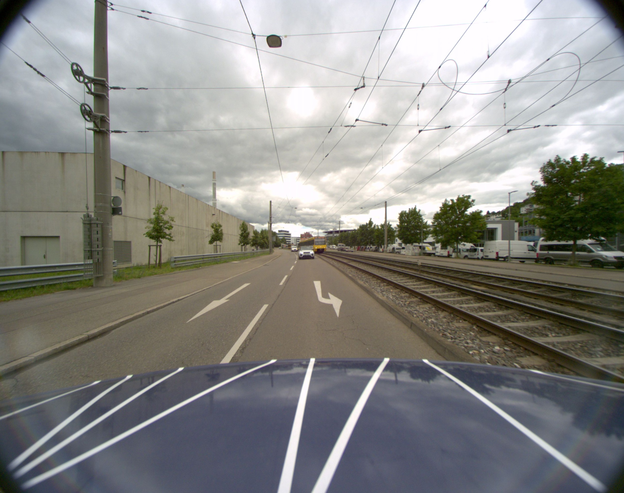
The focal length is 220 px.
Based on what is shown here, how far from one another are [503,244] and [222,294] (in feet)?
96.7

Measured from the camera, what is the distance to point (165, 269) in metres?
15.9

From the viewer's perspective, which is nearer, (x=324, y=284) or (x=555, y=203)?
(x=324, y=284)

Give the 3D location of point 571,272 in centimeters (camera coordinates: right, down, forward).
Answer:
(1507, 138, 1280)

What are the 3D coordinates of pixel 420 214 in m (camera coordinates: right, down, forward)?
(19.31, -6.24, 39.32)

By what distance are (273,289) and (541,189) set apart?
70.5 feet

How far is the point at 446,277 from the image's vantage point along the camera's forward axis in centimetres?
1016

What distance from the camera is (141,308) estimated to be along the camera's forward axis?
6278mm

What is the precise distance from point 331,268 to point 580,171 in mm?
19497

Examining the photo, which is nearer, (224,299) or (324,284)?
(224,299)

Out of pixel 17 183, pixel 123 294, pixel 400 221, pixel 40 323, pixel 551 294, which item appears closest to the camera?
pixel 40 323

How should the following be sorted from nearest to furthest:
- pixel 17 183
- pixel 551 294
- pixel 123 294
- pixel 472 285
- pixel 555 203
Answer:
pixel 551 294 → pixel 123 294 → pixel 472 285 → pixel 17 183 → pixel 555 203

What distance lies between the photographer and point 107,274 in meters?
8.27

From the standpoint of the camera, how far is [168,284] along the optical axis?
9.82 metres

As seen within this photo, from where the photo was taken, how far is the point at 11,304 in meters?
6.18

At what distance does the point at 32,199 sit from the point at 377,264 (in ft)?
74.5

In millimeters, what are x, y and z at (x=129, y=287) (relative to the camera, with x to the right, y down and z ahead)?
(-7566, 1561, 9001)

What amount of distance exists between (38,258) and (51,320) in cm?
1400

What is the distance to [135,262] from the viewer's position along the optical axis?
16582 millimetres

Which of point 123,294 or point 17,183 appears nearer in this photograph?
point 123,294

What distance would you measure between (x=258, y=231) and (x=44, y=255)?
111 feet

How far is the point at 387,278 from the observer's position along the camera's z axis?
415 inches

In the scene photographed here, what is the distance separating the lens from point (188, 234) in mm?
24464
